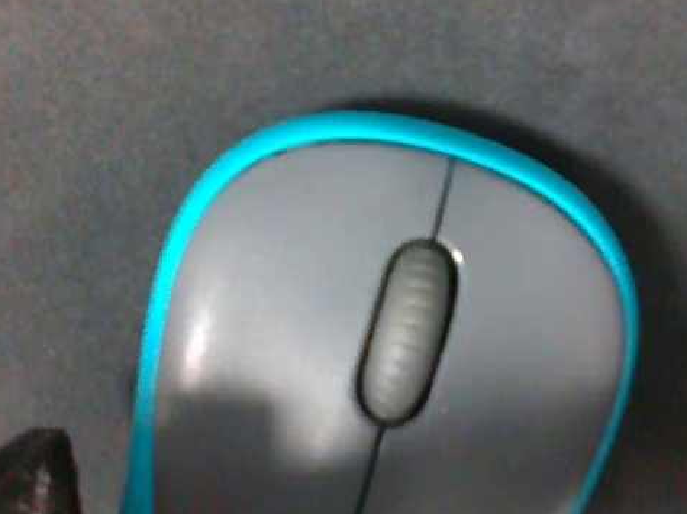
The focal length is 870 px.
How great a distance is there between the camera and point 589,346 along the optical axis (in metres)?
0.100

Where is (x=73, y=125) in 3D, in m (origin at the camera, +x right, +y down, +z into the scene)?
(-0.036, -0.018, 0.120)

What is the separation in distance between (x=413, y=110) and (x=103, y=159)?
4.3cm

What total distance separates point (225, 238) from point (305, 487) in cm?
2.9

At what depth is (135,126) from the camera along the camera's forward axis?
0.390 feet

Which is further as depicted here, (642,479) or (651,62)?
(642,479)

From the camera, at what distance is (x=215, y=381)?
9.9cm

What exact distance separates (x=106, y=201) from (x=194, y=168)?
0.046 feet

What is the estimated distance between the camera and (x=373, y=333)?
9.5cm

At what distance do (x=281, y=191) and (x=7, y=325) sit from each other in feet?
0.193

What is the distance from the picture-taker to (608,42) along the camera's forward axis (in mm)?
107

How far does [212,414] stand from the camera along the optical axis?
0.325ft

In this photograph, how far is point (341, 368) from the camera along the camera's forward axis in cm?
9.6

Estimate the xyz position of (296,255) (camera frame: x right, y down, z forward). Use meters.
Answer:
(-0.005, 0.000, 0.097)

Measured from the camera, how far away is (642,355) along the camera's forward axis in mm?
125

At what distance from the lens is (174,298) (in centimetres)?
10.2

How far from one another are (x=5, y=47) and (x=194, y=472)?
60 millimetres

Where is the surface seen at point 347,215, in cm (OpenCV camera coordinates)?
(0.0, -0.5, 9.7)

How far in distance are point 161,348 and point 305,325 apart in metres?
0.018

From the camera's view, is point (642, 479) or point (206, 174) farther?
point (642, 479)
